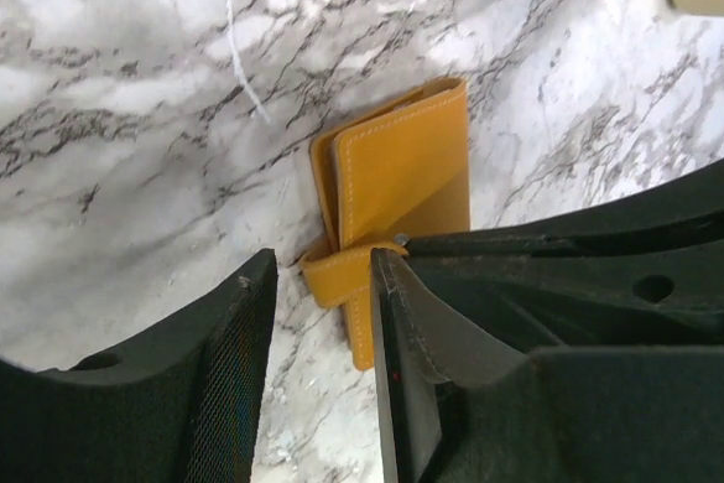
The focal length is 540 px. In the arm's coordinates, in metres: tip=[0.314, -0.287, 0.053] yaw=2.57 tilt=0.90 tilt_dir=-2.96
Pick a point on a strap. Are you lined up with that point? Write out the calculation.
Strap: at (349, 275)
Going straight down, the gripper lands at: (243, 221)
Error right in the picture: about 0.033 m
Error up in the picture: about -0.025 m
Picture right, in the arm's axes = (cos(yaw), sin(yaw)) = (cos(2.57), sin(2.57)) = (-0.841, 0.541)
Picture up, in the arm's axes = (-sin(yaw), cos(yaw)) = (-0.541, -0.841)
Move = error right * picture right + error up * picture up = 0.033 * (-0.841, 0.541) + (-0.025) * (-0.541, -0.841) = (-0.014, 0.039) m
New position = tip + move = (0.314, -0.287) + (-0.014, 0.039) = (0.300, -0.248) m
Length of the move = sqrt((-0.014)^2 + 0.039^2) = 0.041 m
Lined up (within 0.02 m)? 0.041 >= 0.02, so no
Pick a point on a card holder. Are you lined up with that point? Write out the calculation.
Card holder: at (401, 171)
Going straight down, the gripper lands at: (243, 221)
Error right in the picture: about 0.054 m
Error up in the picture: about 0.011 m
Picture right, in the arm's axes = (cos(yaw), sin(yaw)) = (cos(2.57), sin(2.57)) = (-0.841, 0.541)
Picture up, in the arm's axes = (-sin(yaw), cos(yaw)) = (-0.541, -0.841)
Move = error right * picture right + error up * picture up = 0.054 * (-0.841, 0.541) + 0.011 * (-0.541, -0.841) = (-0.051, 0.020) m
New position = tip + move = (0.314, -0.287) + (-0.051, 0.020) = (0.263, -0.267) m
Length of the move = sqrt((-0.051)^2 + 0.020^2) = 0.055 m
Lined up (within 0.02 m)? 0.055 >= 0.02, so no
